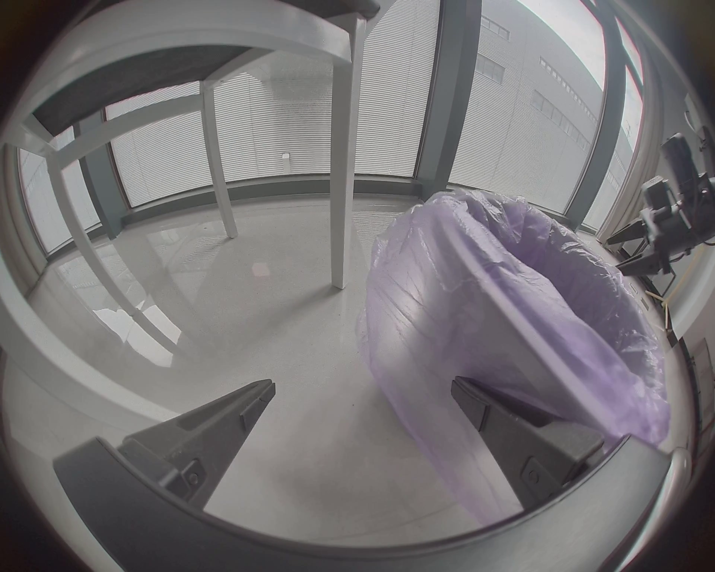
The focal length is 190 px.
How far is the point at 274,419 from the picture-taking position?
216mm

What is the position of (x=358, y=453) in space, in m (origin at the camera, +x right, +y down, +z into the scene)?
(0.000, 0.211, 0.197)

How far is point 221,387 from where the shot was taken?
0.762ft

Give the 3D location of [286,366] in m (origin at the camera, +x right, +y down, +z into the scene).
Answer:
(-0.111, 0.122, 0.272)

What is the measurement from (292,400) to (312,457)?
0.082 metres

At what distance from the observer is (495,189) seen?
874 mm

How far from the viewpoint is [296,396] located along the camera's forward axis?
242 millimetres

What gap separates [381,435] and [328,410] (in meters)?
0.078

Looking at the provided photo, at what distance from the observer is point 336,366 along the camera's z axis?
0.919ft

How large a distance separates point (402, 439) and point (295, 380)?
0.171 metres

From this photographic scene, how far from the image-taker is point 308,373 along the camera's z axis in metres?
0.268

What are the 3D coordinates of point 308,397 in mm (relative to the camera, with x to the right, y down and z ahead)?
(-70, 156, 243)

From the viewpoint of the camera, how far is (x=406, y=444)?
20.6cm

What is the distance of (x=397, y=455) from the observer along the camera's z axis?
0.195 metres

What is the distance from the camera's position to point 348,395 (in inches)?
9.87
